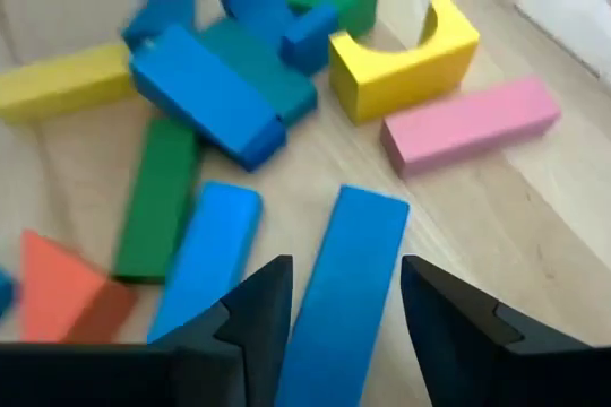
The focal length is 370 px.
Is the long blue block @ (186, 79) closer to the image's right edge than to its left edge? no
To swap the long blue block @ (186, 79) and the yellow block @ (381, 80), which way should someone at the camera slide the long blue block @ (186, 79), right or left? right
